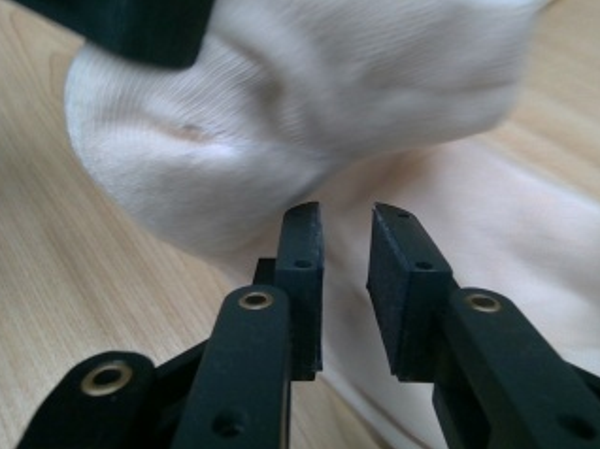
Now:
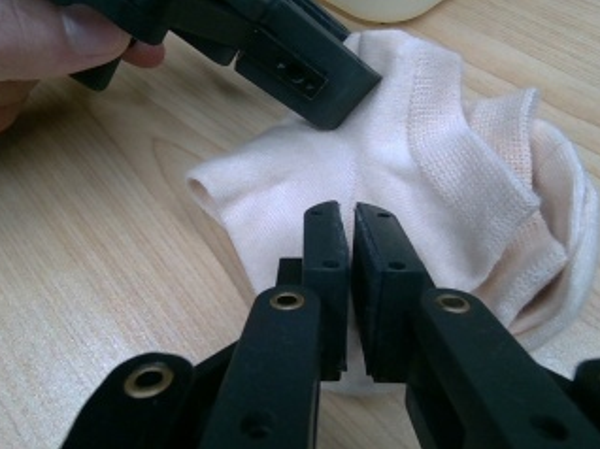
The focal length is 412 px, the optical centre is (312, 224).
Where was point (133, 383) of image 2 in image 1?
on the gripper
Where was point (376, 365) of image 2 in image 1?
on the gripper
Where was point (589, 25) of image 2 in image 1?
out of view
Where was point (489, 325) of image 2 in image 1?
on the gripper
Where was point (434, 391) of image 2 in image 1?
on the gripper
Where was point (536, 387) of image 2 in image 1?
on the gripper
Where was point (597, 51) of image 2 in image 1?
out of view
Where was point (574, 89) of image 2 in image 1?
out of view
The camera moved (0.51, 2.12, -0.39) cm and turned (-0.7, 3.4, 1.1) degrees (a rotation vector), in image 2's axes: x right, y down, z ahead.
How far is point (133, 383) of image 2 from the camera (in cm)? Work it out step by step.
Same point in image 1: it moves with the camera, so can't triangulate
Depth ≈ 5.5 cm
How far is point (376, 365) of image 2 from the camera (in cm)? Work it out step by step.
Same point in image 1: it moves with the camera, so can't triangulate
Depth ≈ 7.6 cm
